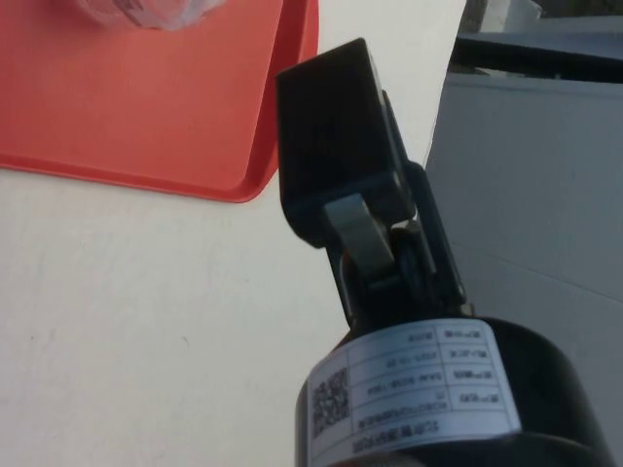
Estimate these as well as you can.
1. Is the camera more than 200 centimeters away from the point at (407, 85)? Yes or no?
no
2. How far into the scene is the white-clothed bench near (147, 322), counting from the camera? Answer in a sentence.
In camera coordinates, the white-clothed bench near (147, 322) has a depth of 58.6 centimeters.
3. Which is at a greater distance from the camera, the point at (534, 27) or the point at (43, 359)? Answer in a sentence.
Of the point at (534, 27) and the point at (43, 359), the one farther from the camera is the point at (534, 27).
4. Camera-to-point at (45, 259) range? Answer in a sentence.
The estimated depth of the point at (45, 259) from the camera is 51.4 centimeters.
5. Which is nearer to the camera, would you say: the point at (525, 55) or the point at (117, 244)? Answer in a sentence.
Between the point at (525, 55) and the point at (117, 244), the one more in the foreground is the point at (117, 244).
